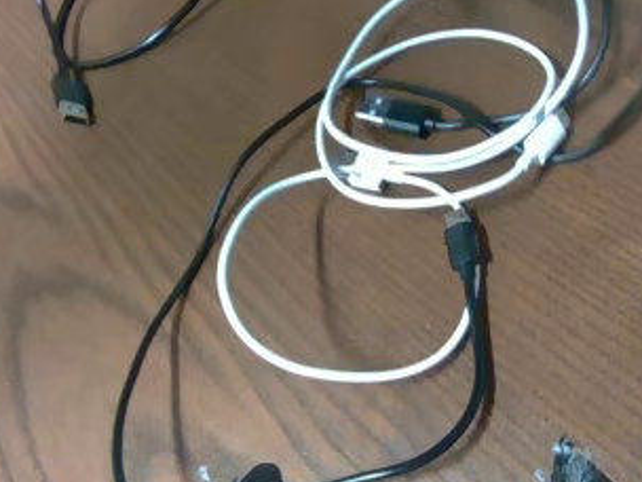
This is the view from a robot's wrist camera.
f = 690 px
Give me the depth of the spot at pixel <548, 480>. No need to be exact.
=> 19 cm
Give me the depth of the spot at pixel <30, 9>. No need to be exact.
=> 46 cm
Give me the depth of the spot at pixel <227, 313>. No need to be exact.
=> 27 cm
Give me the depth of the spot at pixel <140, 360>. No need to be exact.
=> 28 cm
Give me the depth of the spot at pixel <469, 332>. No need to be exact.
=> 23 cm
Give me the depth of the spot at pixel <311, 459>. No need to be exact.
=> 23 cm
